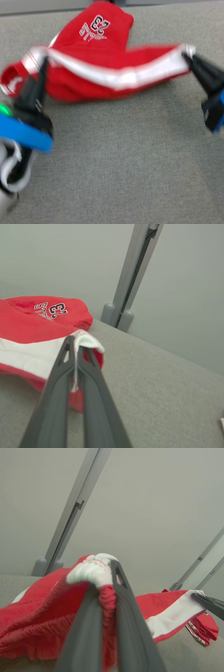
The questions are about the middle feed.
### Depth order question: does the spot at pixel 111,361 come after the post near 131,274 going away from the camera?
no

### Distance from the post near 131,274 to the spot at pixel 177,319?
19.7 centimeters

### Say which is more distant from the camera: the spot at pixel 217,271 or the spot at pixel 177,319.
the spot at pixel 177,319

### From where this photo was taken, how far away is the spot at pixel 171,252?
45.9 centimeters

